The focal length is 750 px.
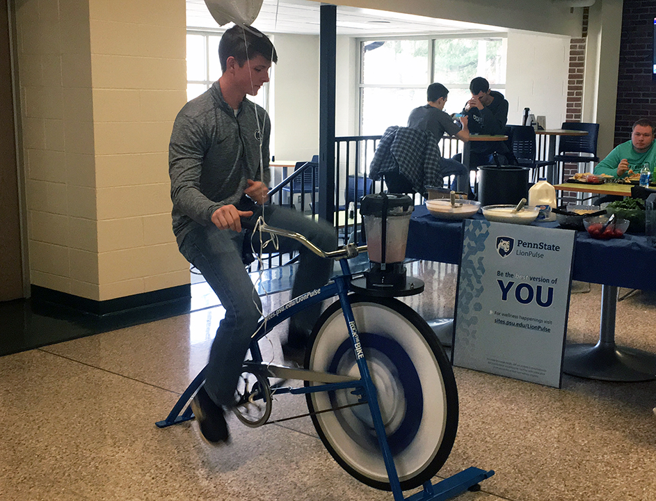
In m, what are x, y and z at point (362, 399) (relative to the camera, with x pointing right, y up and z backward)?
(0.11, -0.46, -2.33)

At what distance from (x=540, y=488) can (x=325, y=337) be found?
887mm

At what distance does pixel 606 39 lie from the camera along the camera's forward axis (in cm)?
1009

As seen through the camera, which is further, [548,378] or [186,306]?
[186,306]

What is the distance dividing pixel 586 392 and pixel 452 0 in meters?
5.87

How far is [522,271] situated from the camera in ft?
11.4

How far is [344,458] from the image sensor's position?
97.2 inches

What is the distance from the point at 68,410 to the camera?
3.17m

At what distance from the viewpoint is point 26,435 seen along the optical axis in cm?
293

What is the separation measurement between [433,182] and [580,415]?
2778 mm

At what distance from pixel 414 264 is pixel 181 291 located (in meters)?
2.11

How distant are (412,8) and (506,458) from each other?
578 cm

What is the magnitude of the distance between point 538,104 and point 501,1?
2.05m

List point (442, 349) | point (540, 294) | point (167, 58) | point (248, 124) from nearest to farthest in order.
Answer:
point (442, 349) → point (248, 124) → point (540, 294) → point (167, 58)

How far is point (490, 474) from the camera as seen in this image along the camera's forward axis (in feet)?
8.42

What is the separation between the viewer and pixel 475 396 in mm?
3328

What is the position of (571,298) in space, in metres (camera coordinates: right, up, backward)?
(1.67, -0.33, -5.16)

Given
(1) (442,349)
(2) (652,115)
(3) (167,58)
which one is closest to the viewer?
(1) (442,349)

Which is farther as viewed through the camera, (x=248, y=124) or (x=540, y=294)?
(x=540, y=294)

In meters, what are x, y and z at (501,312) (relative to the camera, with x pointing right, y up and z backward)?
(0.82, -0.29, -3.54)

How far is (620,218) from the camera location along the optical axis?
11.3 ft

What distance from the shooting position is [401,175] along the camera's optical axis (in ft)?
18.6

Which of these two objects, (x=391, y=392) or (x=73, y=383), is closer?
(x=391, y=392)
